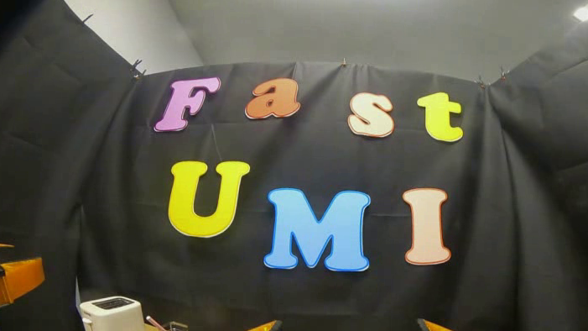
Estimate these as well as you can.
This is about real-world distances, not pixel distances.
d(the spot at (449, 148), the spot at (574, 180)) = 537 mm.
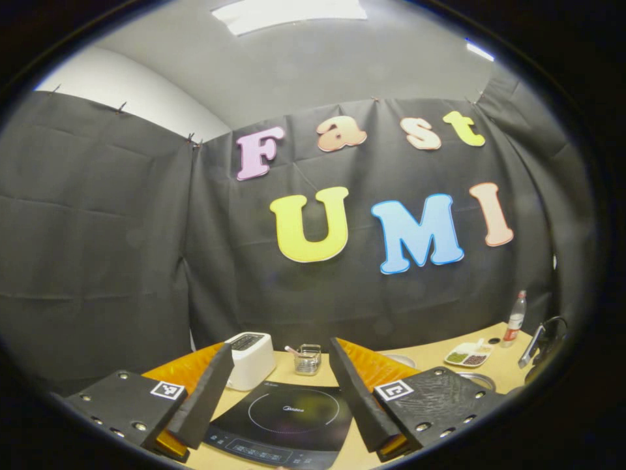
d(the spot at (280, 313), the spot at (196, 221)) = 690 mm.
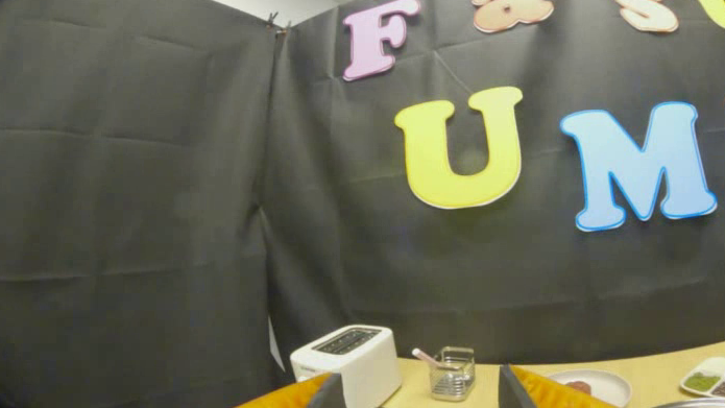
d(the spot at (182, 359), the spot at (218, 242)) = 424 mm.
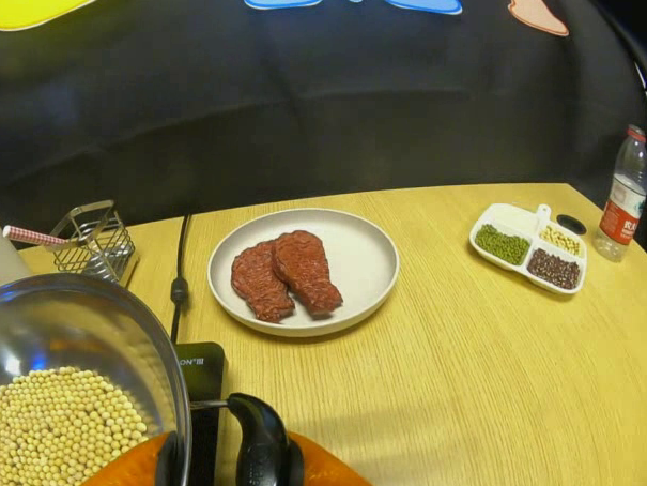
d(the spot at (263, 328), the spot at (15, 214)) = 562 mm.
